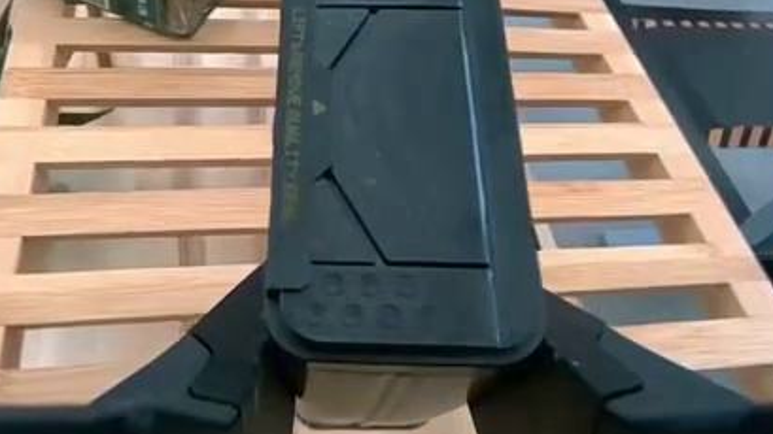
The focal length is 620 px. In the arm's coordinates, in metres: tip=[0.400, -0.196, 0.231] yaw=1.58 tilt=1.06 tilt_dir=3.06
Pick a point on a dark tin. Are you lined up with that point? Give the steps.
Dark tin: at (401, 166)
Going straight down, the gripper lands at: (372, 283)
Error right in the image ≈ -0.006 m (measured parallel to the ground, though from here the point appears right of the landing spot)
Error up in the image ≈ -0.008 m (measured parallel to the ground, though from here the point appears above the landing spot)
Image right, in the arm's axes = (cos(yaw), sin(yaw)) = (cos(1.58), sin(1.58)) = (-0.009, 1.000)
Image up, in the arm's axes = (-sin(yaw), cos(yaw)) = (-1.000, -0.009)
Move = error right * image right + error up * image up = -0.006 * (-0.009, 1.000) + (-0.008) * (-1.000, -0.009) = (0.008, -0.006) m
Target = tip + move = (0.400, -0.196) + (0.008, -0.006) = (0.408, -0.202) m
Length of the move = sqrt(0.008^2 + (-0.006)^2) = 0.010 m
Lined up (within 0.02 m)? 0.010 < 0.02, so yes
